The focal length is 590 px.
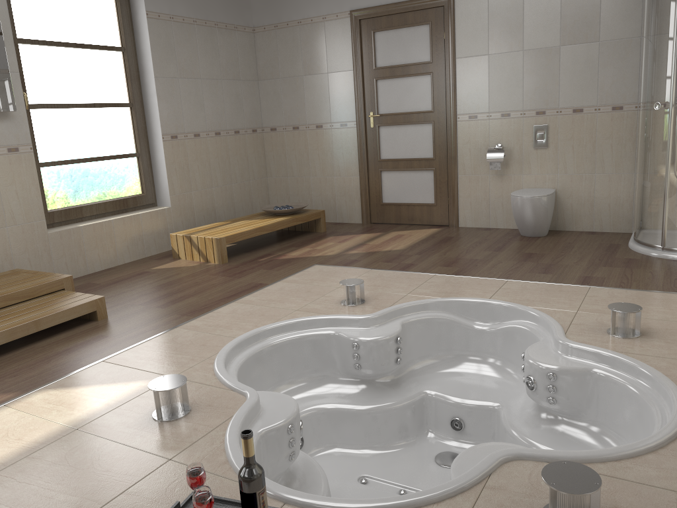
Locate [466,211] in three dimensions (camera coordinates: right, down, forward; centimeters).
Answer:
(123, -40, 565)

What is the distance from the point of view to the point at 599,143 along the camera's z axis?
16.2 feet

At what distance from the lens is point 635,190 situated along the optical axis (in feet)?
16.0

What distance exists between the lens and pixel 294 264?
184 inches

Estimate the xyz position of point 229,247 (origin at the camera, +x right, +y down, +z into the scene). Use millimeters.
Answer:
(-1027, -65, 5503)

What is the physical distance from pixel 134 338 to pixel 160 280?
50.6 inches

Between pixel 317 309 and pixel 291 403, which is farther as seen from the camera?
pixel 317 309

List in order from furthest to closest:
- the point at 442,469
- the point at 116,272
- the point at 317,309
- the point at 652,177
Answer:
the point at 116,272, the point at 652,177, the point at 317,309, the point at 442,469

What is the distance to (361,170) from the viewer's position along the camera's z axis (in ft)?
20.0

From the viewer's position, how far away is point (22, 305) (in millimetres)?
3491

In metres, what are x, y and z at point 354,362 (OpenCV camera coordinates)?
(0.08, 0.59, 3.19)

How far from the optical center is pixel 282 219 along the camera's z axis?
5.51 meters

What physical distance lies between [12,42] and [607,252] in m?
4.57

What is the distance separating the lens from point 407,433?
3.17 metres

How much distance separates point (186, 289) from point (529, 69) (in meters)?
3.43

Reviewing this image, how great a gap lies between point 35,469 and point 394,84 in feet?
15.5

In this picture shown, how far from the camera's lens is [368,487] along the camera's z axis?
282 centimetres

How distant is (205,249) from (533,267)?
2.60 metres

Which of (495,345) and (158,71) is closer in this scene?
(495,345)

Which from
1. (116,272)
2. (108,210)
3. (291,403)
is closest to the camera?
(291,403)

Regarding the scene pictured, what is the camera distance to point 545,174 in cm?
521

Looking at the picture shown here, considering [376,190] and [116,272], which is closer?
[116,272]

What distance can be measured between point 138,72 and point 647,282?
177 inches
